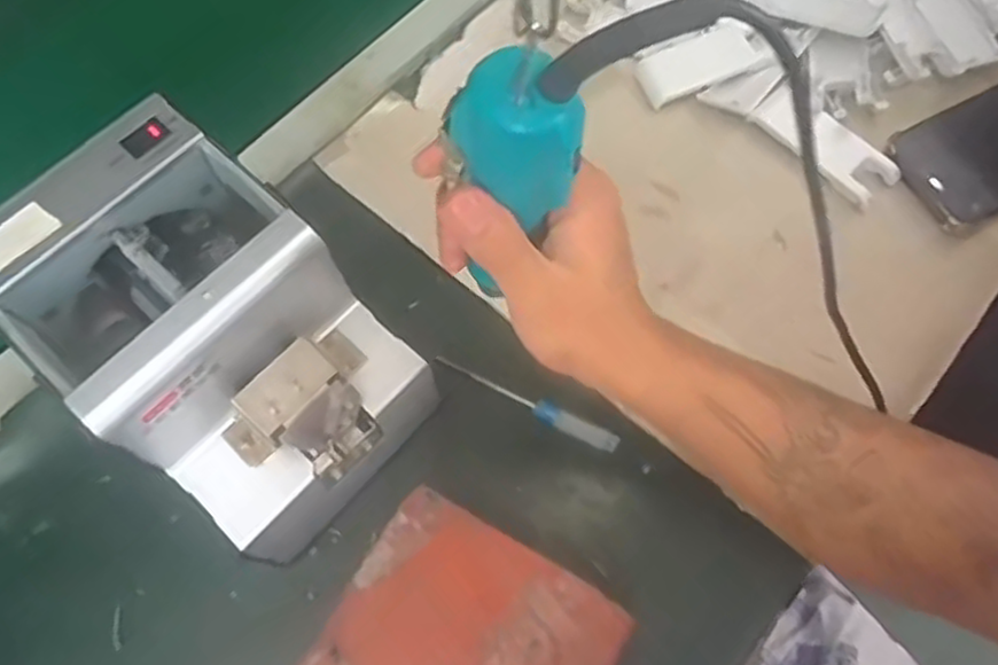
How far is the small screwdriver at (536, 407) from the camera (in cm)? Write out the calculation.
Opposite edges: (436, 359), (617, 447)
Actual span across the view: about 12.0 cm
Span in pixels = sqrt((617 - 436)^2 + (447 - 359)^2) = 201 px
Focal length: about 780 px
Depth = focal length * actual span / span in pixels = 780 * 12.0 / 201 = 46.6 cm
